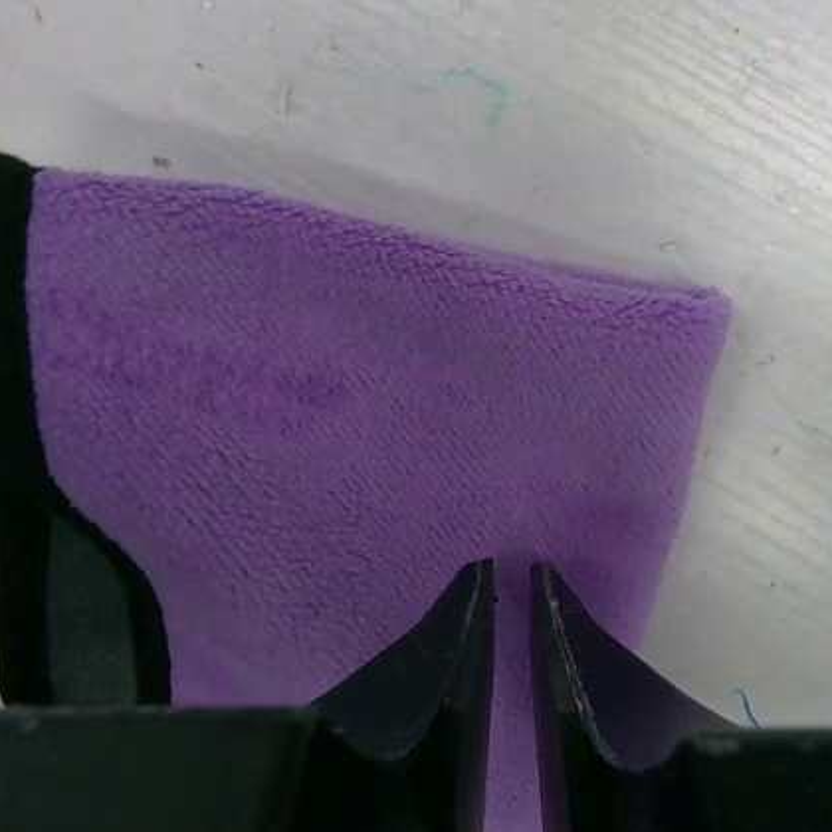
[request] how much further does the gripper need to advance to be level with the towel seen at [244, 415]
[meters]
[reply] Estimated 0.026 meters.
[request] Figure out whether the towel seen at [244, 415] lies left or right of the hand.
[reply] I'm going with left.
